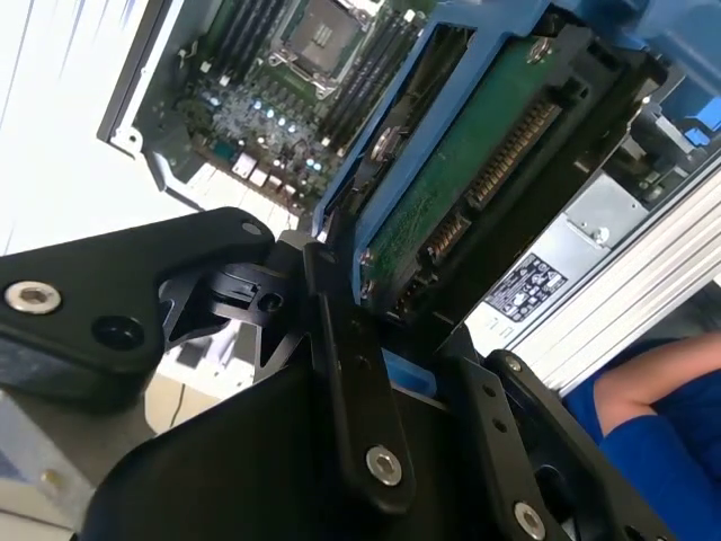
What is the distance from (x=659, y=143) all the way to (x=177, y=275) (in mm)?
434

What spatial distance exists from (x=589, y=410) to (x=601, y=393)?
46 millimetres

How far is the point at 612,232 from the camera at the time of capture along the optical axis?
0.387m

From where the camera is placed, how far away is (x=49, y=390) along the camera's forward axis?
0.204 feet

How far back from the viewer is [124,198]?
38.9cm

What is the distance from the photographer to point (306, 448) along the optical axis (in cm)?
7.2

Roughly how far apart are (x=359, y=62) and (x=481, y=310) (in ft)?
0.908

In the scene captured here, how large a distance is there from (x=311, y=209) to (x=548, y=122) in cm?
43.9

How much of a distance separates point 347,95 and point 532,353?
33.0cm

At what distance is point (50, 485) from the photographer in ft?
0.200

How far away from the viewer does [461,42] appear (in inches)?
5.26

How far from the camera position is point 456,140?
11.2cm

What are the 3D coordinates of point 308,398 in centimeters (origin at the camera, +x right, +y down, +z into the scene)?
(-0.9, 2.4, 8.2)

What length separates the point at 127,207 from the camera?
394mm

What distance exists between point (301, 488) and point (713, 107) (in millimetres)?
423

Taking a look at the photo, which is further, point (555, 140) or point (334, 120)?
point (334, 120)

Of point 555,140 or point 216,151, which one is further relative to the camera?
point 216,151

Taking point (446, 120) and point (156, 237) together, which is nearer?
point (156, 237)

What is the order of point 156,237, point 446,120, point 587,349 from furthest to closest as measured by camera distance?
point 587,349, point 446,120, point 156,237

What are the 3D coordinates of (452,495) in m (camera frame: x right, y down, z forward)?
(0.017, 0.040, 0.078)

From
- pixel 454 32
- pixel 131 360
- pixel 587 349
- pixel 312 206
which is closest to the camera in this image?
pixel 131 360

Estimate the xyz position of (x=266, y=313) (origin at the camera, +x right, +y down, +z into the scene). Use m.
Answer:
(-0.023, 0.011, 0.111)

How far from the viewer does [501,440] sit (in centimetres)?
8.6
